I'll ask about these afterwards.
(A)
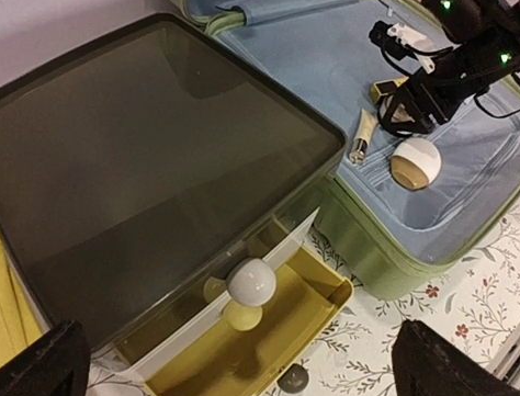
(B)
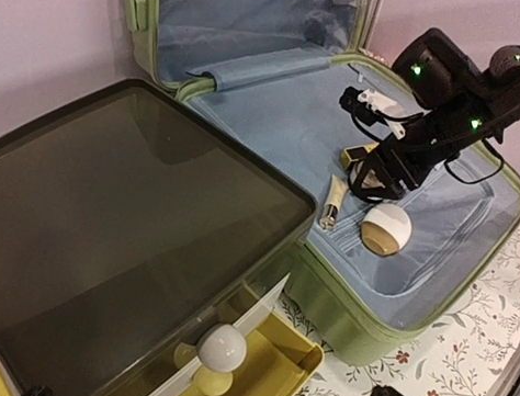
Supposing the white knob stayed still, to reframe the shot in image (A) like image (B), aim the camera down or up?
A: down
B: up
B

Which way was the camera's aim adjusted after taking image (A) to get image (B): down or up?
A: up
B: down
A

